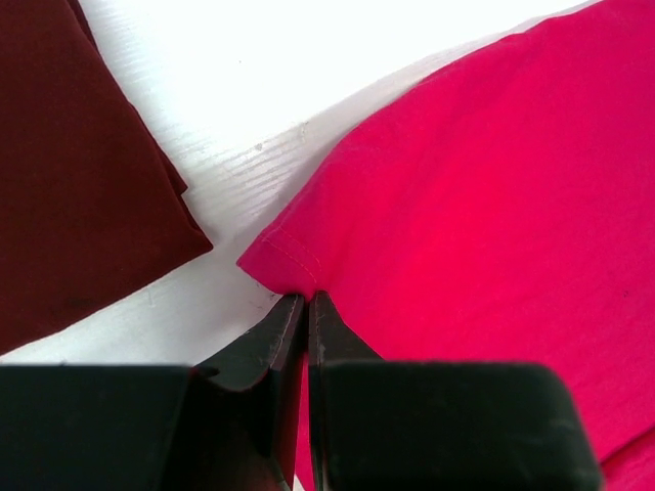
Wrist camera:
From where this photo was taken, how far away is the spot at 419,129? around 20.0 cm
I want the one farther from the camera, the spot at 437,184 or the spot at 266,250. the spot at 437,184
Out of the spot at 517,428 and the spot at 337,150, which one is the farther away? the spot at 337,150
Is the spot at 390,181 or the spot at 255,345 the nearer one? the spot at 255,345
Between the spot at 255,345 and the spot at 419,129, what's the distance? around 15.1 cm
Straight-line distance, the spot at 390,181 to the spot at 266,250? around 7.3 cm
